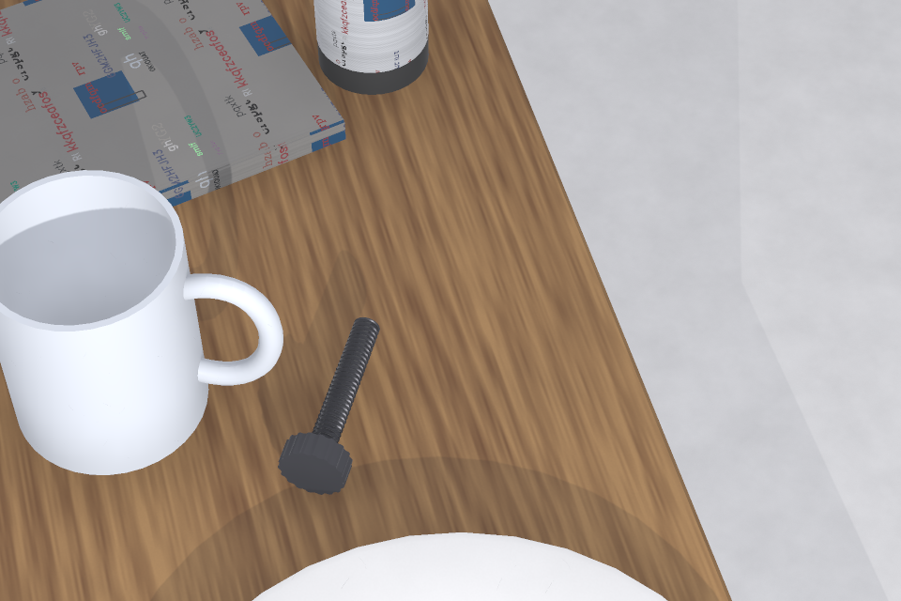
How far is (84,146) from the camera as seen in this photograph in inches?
37.82

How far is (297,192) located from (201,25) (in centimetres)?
11.0

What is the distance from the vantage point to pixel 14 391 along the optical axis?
0.842m

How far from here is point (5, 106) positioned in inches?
38.45

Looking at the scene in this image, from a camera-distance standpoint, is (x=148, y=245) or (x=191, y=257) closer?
(x=148, y=245)

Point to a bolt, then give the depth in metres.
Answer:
[321, 447], 0.837 metres

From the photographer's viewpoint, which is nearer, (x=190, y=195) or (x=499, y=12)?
(x=190, y=195)

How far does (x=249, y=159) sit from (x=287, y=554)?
20.7cm

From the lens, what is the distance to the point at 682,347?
203.6 cm

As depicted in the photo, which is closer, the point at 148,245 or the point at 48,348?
the point at 48,348

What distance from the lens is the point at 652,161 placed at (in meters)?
2.189

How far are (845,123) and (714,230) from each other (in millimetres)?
213

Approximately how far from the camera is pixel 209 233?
37.14 inches

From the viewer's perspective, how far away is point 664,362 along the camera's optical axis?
2.025 metres

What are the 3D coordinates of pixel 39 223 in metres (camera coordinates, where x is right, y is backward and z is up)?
(-0.168, -0.846, 0.032)

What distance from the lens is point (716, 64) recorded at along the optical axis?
7.475 feet

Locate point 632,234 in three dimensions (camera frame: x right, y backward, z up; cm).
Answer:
(18.6, -212.8, 6.8)

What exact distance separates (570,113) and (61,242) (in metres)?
1.415
